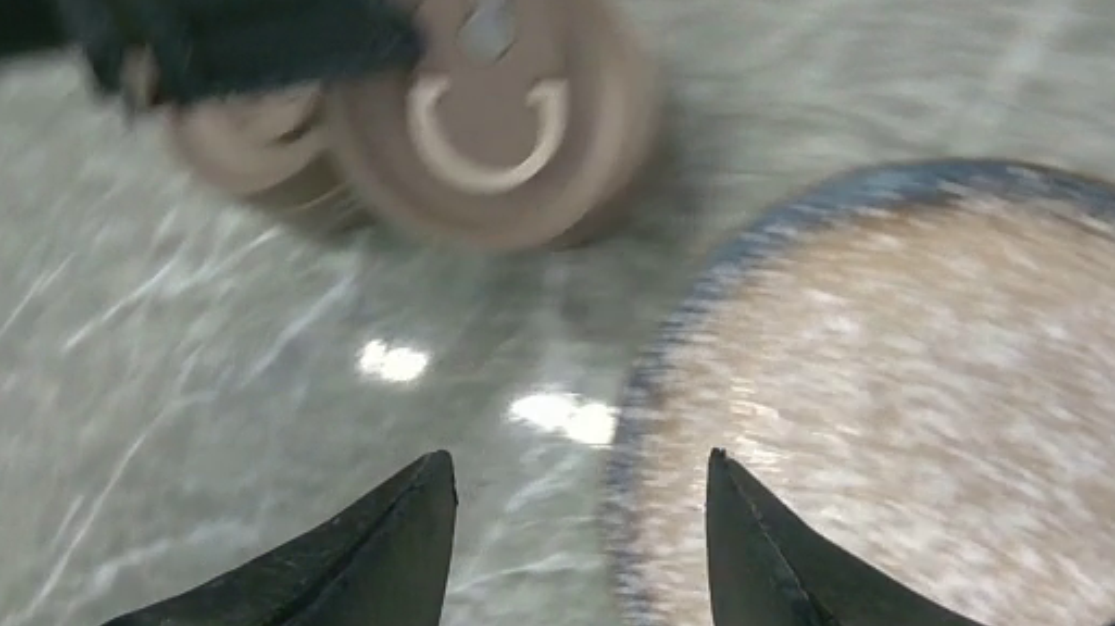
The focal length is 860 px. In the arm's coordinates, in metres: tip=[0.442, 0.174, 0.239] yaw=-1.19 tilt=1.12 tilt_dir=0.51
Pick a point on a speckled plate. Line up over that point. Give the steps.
Speckled plate: at (1003, 374)
Going straight down, the gripper lands at: (739, 526)
Offset right in the picture ~ 0.106 m
Offset up in the picture ~ 0.058 m
Picture right, in the arm's axes = (cos(yaw), sin(yaw)) = (cos(-1.19), sin(-1.19)) = (0.372, -0.928)
Picture up, in the arm's axes = (-sin(yaw), cos(yaw)) = (0.928, 0.372)
Move = offset right * picture right + offset up * picture up = 0.106 * (0.372, -0.928) + 0.058 * (0.928, 0.372) = (0.093, -0.077) m
Goal = tip + move = (0.442, 0.174) + (0.093, -0.077) = (0.535, 0.097) m
Distance to move = sqrt(0.093**2 + (-0.077)**2) = 0.121 m
Lined up already (within 0.02 m)? 0.121 >= 0.02, so no
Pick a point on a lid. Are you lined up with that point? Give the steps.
Lid: at (490, 146)
Going straight down, the gripper lands at: (739, 526)
Offset right in the picture ~ -0.072 m
Offset up in the picture ~ 0.132 m
Picture right, in the arm's axes = (cos(yaw), sin(yaw)) = (cos(-1.19), sin(-1.19)) = (0.372, -0.928)
Picture up, in the arm's axes = (-sin(yaw), cos(yaw)) = (0.928, 0.372)
Move = offset right * picture right + offset up * picture up = -0.072 * (0.372, -0.928) + 0.132 * (0.928, 0.372) = (0.096, 0.116) m
Goal = tip + move = (0.442, 0.174) + (0.096, 0.116) = (0.538, 0.290) m
Distance to move = sqrt(0.096**2 + 0.116**2) = 0.151 m
Lined up (within 0.02 m)? 0.151 >= 0.02, so no
